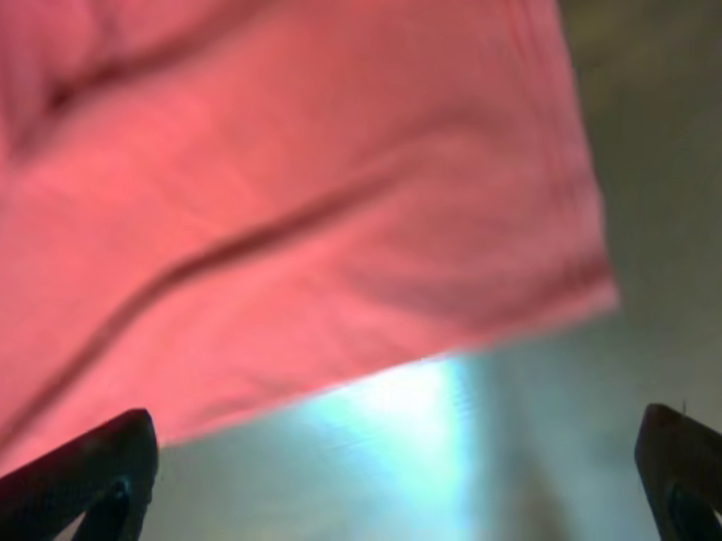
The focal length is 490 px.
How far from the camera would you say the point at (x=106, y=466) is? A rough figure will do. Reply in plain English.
Around 8 cm.
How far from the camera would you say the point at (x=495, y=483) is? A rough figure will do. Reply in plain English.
Around 29 cm.
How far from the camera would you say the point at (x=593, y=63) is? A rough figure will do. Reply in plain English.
Around 20 cm.
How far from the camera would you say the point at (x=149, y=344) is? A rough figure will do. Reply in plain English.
Around 26 cm.
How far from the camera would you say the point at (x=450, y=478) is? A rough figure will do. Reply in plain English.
Around 29 cm.
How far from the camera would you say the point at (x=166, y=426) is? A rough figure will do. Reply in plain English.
Around 28 cm.
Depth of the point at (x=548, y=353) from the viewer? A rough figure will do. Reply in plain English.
Its depth is about 26 cm.
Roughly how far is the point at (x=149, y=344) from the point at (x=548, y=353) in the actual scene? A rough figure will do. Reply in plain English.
They're about 21 cm apart.
